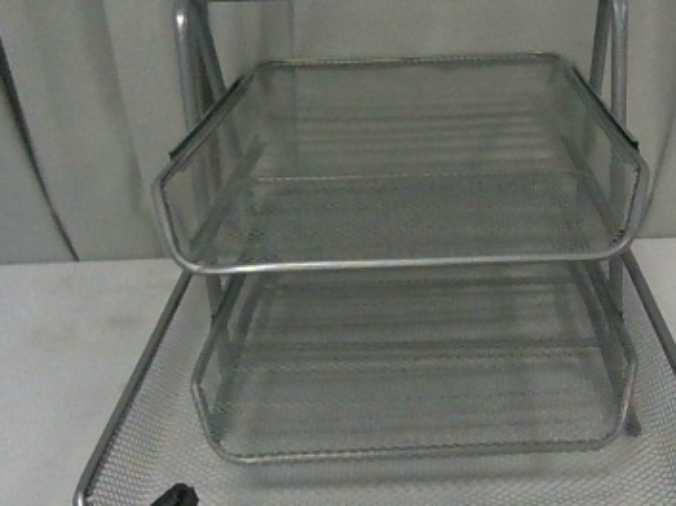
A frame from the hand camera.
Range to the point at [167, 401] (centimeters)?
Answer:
approx. 40.7 cm
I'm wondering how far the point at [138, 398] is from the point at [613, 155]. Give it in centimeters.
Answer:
approx. 31.3 cm
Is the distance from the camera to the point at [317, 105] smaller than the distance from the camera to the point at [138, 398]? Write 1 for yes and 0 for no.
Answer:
0
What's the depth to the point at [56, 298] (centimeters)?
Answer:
approx. 72.0 cm
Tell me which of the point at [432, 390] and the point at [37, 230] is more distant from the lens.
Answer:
the point at [37, 230]
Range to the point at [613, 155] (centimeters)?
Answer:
approx. 46.7 cm
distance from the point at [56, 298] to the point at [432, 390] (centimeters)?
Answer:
approx. 37.2 cm
